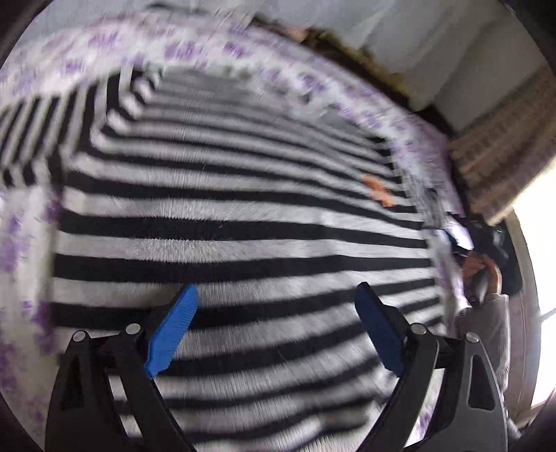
> ok so the spot at (352,323) and the spot at (144,214), which one is further away from the camera in this shot
Tell me briefly.
The spot at (352,323) is further away.
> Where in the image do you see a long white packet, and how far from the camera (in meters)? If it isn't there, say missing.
missing
